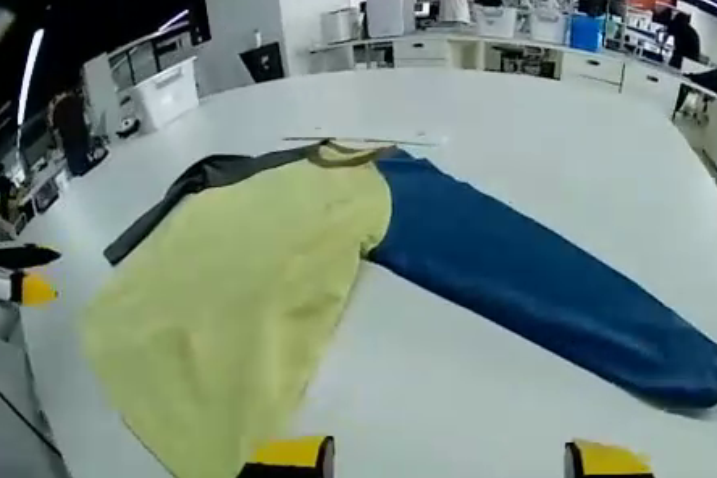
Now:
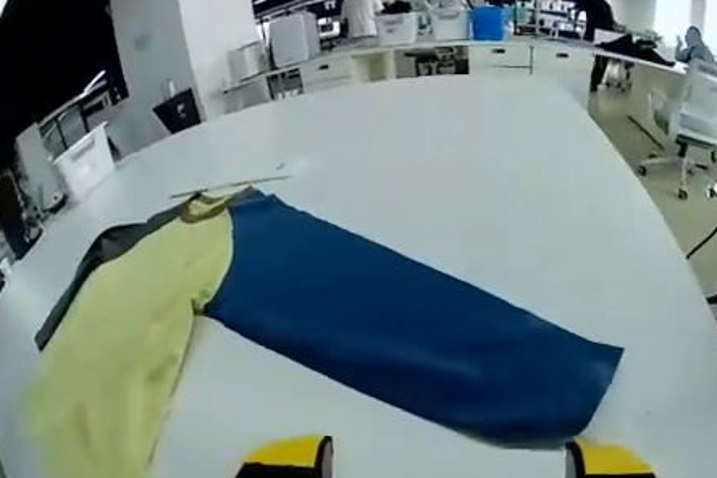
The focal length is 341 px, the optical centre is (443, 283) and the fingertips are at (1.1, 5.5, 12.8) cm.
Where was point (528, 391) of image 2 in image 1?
[678, 371]
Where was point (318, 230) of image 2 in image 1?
[481, 200]
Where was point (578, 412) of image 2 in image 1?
[710, 393]
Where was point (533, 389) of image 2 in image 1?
[681, 370]
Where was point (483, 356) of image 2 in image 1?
[644, 338]
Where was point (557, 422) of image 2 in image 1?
[696, 397]
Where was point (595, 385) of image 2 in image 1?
out of view
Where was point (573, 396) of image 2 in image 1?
[707, 379]
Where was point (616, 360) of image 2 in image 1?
out of view
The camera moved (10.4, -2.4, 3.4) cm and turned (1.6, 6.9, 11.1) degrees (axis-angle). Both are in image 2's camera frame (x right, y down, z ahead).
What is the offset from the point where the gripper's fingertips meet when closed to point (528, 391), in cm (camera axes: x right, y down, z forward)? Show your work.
Match in image 1: (678, 371)
Lens distortion: too large to triangulate
Depth: about 17.8 cm
Right of the camera: about 4.7 cm
Down from the camera: about 6.0 cm
Offset = (right, down, depth) - fingertips = (4.7, 6.0, 17.8) - (1.1, 5.5, 12.8) = (3.6, 0.5, 5.0) cm
Would the fingertips close on that exact spot? no
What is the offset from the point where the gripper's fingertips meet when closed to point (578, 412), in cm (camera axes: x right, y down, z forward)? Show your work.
Match in image 1: (710, 393)
Lens distortion: too large to triangulate
Depth: about 16.1 cm
Right of the camera: about 7.1 cm
Down from the camera: about 6.8 cm
Offset = (right, down, depth) - fingertips = (7.1, 6.8, 16.1) - (1.1, 5.5, 12.8) = (6.0, 1.3, 3.3) cm
Would the fingertips close on that exact spot? no
